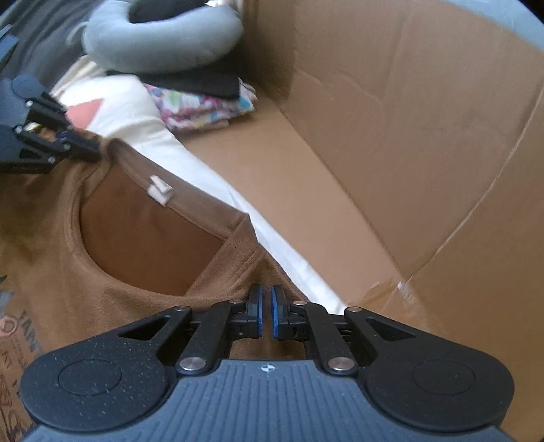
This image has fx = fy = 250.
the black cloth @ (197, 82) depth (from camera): 308 mm
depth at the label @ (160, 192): 192 mm
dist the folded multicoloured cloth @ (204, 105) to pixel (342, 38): 203 mm
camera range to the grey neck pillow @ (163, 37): 229 mm
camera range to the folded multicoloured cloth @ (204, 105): 316 mm
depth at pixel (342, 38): 204 mm
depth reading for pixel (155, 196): 192 mm
